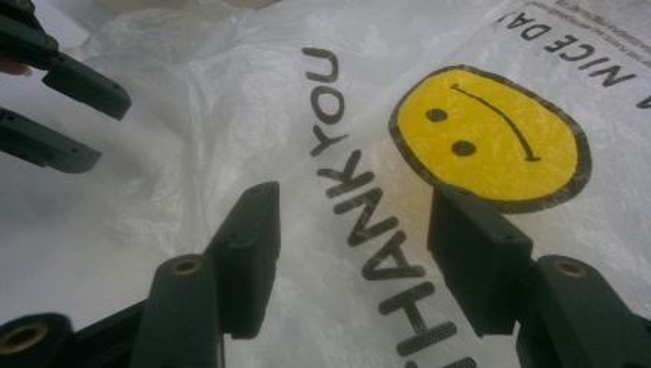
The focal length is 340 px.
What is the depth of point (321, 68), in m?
0.29
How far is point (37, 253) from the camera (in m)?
0.19
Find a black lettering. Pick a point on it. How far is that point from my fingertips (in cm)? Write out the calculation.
Where the fingertips would meet: pixel (351, 203), depth ~ 11.2 cm
Black lettering: pixel (406, 272), depth ~ 18.2 cm
Forward = object depth - fingertip depth = 18.2 - 11.2 = 7.0 cm
Right of the fingertips ~ 3.5 cm
Down from the fingertips ~ 4.2 cm
Straight-line distance = sqrt(forward**2 + right**2 + down**2) = sqrt(7.0**2 + 3.5**2 + 4.2**2) = 8.9 cm
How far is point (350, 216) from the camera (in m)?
0.20
